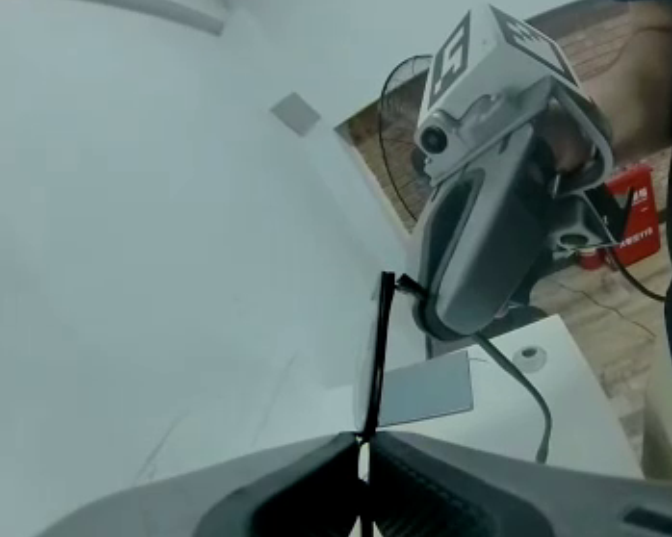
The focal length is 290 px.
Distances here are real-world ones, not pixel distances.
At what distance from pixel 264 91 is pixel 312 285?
1064 mm

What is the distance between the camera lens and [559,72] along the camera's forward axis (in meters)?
0.111

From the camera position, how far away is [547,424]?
34.1 cm

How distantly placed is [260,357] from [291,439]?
20.2 cm

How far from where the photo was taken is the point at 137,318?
45.3 centimetres

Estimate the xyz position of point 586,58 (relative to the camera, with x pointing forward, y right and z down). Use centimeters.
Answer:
(113.9, 140.7, -125.6)

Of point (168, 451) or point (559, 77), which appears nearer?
point (559, 77)

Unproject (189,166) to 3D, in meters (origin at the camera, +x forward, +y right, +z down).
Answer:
(0.719, -0.388, -0.273)

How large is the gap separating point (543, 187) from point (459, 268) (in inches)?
2.11

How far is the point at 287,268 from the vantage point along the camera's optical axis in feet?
2.950

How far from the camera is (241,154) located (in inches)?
37.47

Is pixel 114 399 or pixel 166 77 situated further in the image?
pixel 166 77

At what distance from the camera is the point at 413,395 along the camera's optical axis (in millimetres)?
549

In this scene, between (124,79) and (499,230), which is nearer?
(499,230)

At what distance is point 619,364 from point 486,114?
1527 mm

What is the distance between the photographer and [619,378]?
0.881 metres

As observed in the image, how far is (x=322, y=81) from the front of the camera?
1.346 meters

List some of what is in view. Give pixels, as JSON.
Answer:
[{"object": "thin black wire-framed glasses", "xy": [370, 353]}]
